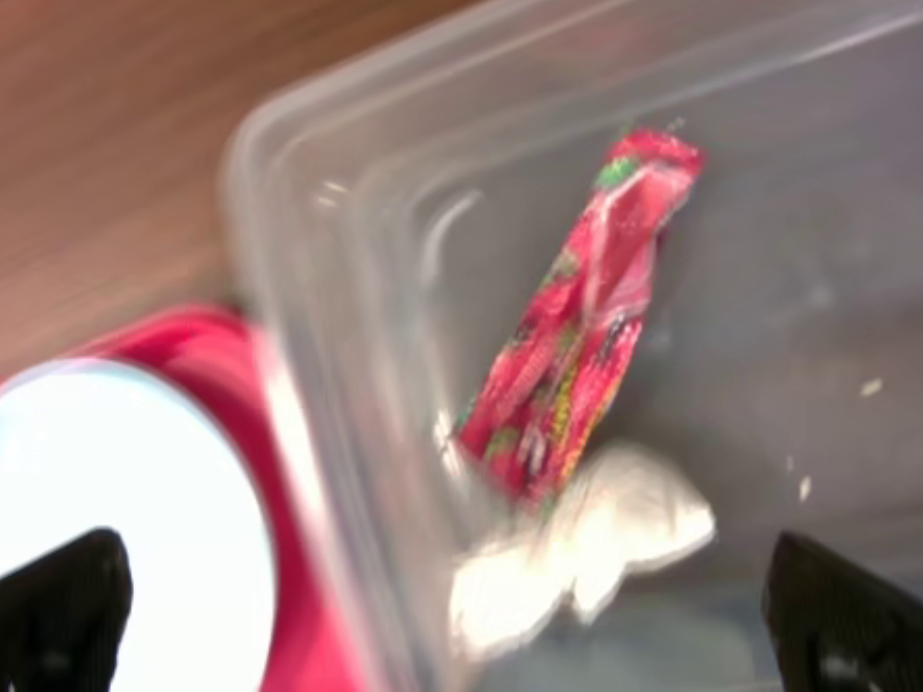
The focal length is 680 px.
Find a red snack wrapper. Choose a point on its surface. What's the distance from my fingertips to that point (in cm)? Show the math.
Where the fingertips would meet: at (444, 563), depth ~ 9.5 cm
Red snack wrapper: at (538, 409), depth ~ 23.5 cm
Forward = object depth - fingertip depth = 23.5 - 9.5 = 14.0 cm
Right of the fingertips ~ 3.3 cm
Down from the fingertips ~ -0.2 cm
Total distance = sqrt(forward**2 + right**2 + down**2) = sqrt(14.0**2 + 3.3**2 + (-0.2)**2) = 14.4 cm
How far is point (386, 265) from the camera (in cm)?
27.8
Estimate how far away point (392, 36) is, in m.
0.28
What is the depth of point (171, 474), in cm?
29.8
